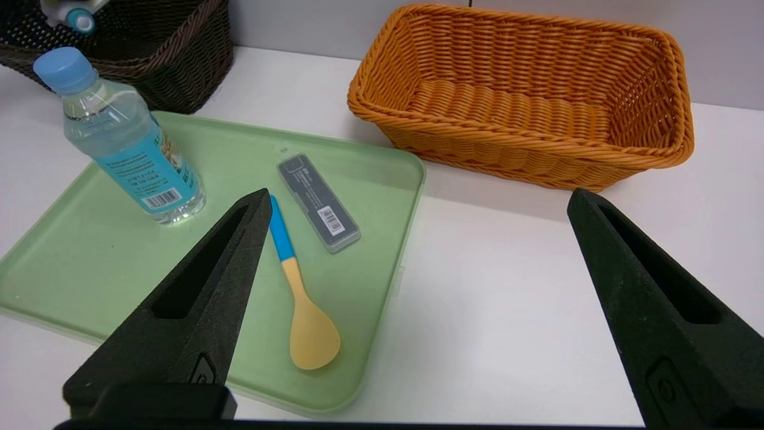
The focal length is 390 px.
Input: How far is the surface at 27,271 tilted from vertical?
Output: 90 deg.
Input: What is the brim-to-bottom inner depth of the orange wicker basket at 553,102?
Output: 8 centimetres.
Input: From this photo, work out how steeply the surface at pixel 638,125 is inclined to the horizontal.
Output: 75 deg.
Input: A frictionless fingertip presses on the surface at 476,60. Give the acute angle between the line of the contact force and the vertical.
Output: 76 deg.
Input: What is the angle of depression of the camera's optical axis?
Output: 55 deg.
